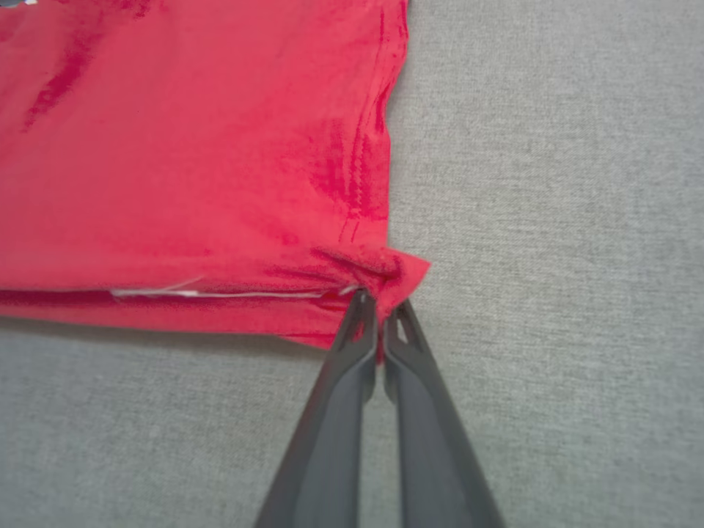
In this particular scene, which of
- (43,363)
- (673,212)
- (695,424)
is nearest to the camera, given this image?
(695,424)

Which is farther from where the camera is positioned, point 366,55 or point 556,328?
point 366,55

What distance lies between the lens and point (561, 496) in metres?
0.102

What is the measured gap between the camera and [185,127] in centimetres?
19.0

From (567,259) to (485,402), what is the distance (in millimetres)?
61

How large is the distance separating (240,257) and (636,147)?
0.562 ft

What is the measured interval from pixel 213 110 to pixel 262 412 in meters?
0.154

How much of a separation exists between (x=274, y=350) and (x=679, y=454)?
0.439 feet

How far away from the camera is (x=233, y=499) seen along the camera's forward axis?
0.396 ft

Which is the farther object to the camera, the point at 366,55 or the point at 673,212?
the point at 366,55

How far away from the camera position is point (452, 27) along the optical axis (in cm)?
20.3

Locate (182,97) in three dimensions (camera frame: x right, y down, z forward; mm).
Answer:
(-94, -92, 200)

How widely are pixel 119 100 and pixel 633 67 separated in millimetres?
278

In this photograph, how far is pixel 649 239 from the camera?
0.415 ft

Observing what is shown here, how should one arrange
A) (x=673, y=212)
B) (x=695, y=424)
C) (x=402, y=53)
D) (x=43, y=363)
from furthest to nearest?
(x=402, y=53) → (x=43, y=363) → (x=673, y=212) → (x=695, y=424)

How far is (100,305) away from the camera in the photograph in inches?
6.02

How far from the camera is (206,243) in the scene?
0.510ft

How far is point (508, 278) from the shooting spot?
130 millimetres

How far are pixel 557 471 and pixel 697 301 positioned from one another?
0.076 meters

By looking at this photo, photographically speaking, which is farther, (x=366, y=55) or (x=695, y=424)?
(x=366, y=55)

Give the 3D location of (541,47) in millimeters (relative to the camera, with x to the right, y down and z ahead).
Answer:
(101, -116, 183)

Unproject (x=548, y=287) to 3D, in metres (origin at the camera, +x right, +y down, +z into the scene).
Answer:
(0.070, 0.009, 0.126)

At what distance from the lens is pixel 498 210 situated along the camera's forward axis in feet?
0.467
